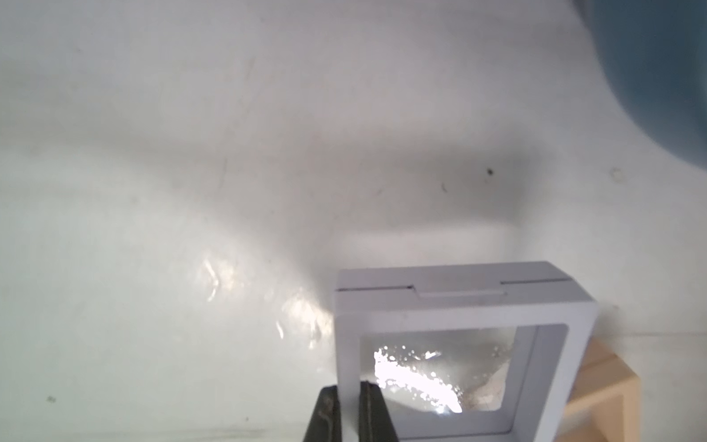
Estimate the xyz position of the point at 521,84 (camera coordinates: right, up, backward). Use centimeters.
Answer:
(4.7, 3.6, -8.7)

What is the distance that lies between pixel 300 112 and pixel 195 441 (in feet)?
0.46

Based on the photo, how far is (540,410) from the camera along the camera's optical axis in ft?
0.31

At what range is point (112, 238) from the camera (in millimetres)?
88

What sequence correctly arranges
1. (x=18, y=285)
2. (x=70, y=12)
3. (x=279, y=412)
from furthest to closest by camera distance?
(x=279, y=412) > (x=18, y=285) > (x=70, y=12)

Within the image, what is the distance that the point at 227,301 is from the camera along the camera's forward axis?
0.335 feet

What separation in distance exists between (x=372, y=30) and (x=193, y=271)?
8.6cm

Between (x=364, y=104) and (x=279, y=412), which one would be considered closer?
(x=364, y=104)

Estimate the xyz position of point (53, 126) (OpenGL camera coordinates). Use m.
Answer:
(-0.077, 0.023, -0.074)

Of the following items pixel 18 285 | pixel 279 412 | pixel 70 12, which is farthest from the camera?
pixel 279 412

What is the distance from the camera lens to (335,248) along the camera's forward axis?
3.93 inches

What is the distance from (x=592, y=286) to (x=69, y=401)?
0.21 metres

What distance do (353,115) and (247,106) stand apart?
2.9 centimetres

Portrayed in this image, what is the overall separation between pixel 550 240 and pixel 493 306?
5.1 cm

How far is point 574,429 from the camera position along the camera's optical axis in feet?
0.53

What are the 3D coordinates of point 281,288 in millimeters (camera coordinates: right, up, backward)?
(-25, -22, -103)

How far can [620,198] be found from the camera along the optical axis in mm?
107

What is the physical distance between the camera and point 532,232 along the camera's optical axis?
4.24 inches

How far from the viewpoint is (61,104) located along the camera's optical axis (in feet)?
0.24

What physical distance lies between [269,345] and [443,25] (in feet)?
0.37

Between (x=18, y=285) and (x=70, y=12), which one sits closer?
(x=70, y=12)

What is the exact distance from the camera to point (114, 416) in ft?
0.38

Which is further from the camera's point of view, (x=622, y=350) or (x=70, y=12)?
(x=622, y=350)
